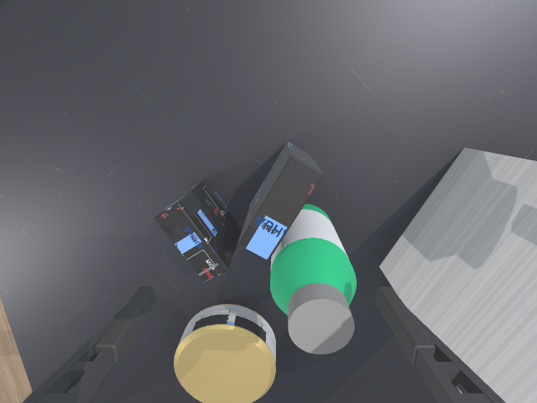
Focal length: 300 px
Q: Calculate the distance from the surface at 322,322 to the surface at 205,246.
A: About 3 in.
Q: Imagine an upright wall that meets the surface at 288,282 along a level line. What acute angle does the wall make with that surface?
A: About 27°.
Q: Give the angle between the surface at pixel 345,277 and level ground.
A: About 63°.
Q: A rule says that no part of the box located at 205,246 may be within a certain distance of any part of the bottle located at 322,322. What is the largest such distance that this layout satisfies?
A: About 1 in.
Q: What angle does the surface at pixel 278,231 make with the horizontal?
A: About 0°.
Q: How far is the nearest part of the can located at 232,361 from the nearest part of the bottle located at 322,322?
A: About 2 in.
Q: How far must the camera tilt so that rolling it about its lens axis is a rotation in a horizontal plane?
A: About 17°.
